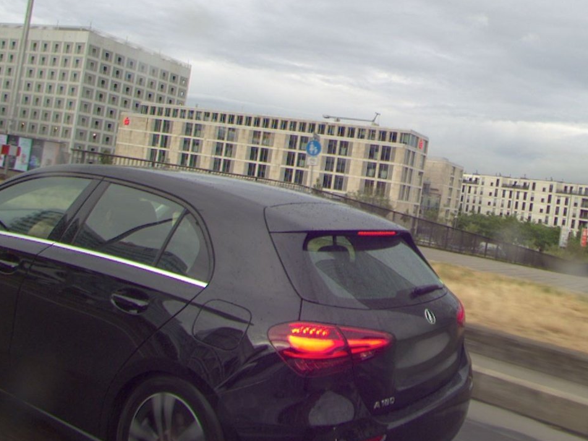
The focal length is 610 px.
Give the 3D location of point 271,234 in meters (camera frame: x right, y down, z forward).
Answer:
(-0.08, 0.05, 2.52)

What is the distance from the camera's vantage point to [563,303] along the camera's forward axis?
24.2 feet

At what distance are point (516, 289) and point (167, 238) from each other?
628 cm

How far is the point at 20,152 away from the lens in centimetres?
1722

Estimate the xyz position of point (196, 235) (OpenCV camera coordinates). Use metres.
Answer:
(-0.43, 0.06, 2.87)

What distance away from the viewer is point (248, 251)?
381 cm

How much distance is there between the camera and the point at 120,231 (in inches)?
140

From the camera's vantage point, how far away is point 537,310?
653cm

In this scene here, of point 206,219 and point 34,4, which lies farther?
point 34,4

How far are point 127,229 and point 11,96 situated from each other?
17.1 meters

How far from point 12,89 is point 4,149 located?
2.27 meters

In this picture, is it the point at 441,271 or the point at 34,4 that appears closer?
the point at 441,271

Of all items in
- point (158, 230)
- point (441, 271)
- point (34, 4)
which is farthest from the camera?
point (34, 4)

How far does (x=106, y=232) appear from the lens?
11.0 feet

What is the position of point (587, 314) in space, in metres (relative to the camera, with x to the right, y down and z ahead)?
(3.48, 1.08, 6.93)

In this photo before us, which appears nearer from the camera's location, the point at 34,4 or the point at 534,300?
the point at 534,300

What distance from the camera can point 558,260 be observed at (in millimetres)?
50195

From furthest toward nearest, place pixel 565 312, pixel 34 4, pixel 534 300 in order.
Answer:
pixel 34 4
pixel 534 300
pixel 565 312

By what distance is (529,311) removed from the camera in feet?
21.1

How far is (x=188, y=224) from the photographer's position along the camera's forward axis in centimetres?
300

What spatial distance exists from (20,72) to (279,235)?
710 inches

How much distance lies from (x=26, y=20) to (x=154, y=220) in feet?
57.8

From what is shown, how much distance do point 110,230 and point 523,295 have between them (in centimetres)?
547
